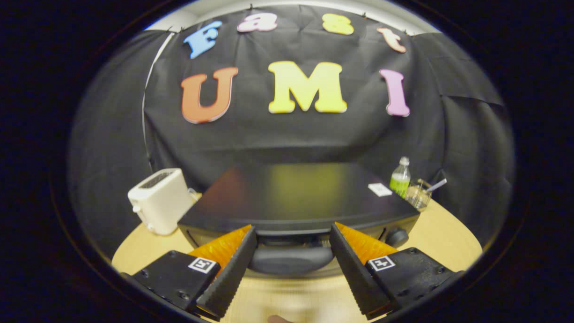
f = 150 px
can see the black toaster oven ... yes
green-labelled bottle (x, y) ... (x=400, y=178)
camera depth of the point at (x=230, y=61) ... 0.546 m
depth excess of the point at (x=292, y=172) over the point at (x=384, y=242) ... 0.153 m
